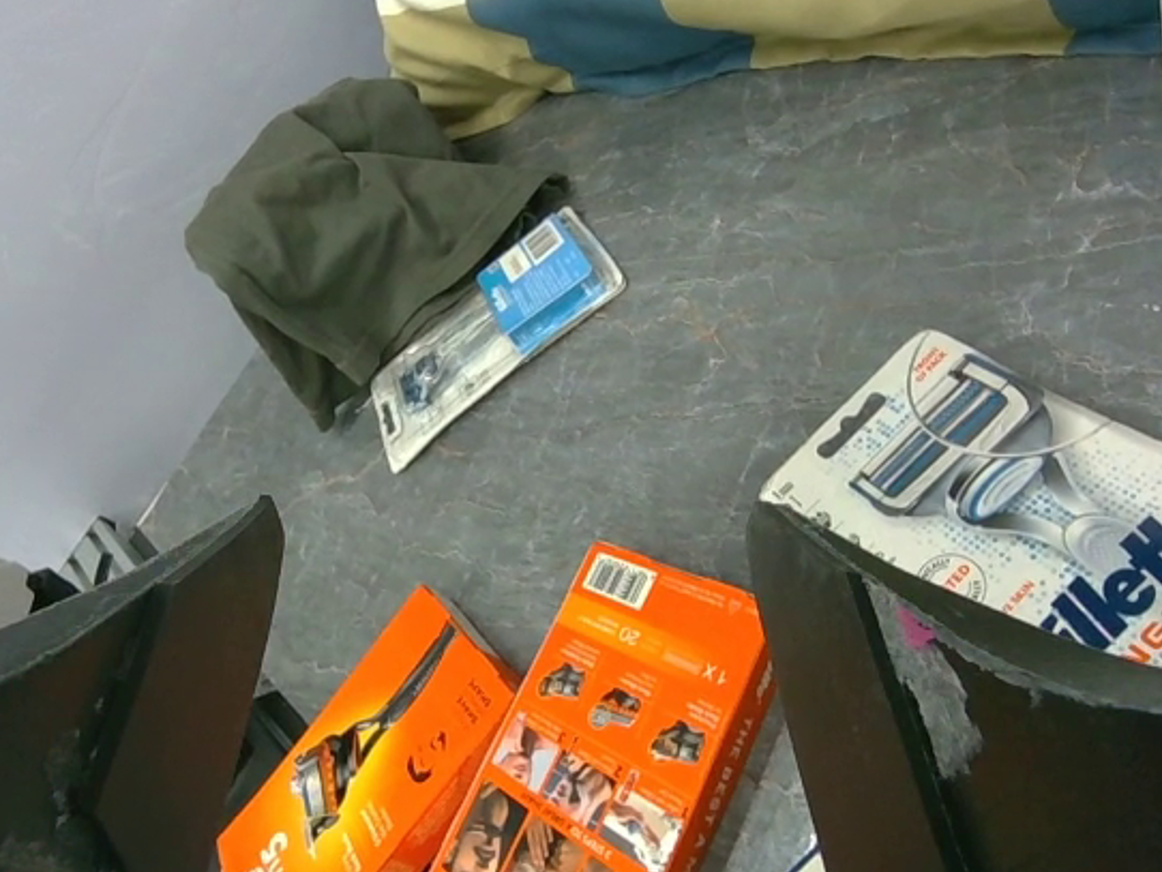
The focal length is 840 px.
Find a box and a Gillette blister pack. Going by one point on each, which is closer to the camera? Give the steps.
Box: at (605, 780), depth ≈ 32.9 cm
Gillette blister pack: at (558, 275), depth ≈ 53.1 cm
Comparison: 32.9 < 53.1
Answer: box
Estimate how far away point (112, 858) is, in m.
0.09
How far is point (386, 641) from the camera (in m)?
0.45
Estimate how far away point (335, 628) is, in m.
0.51
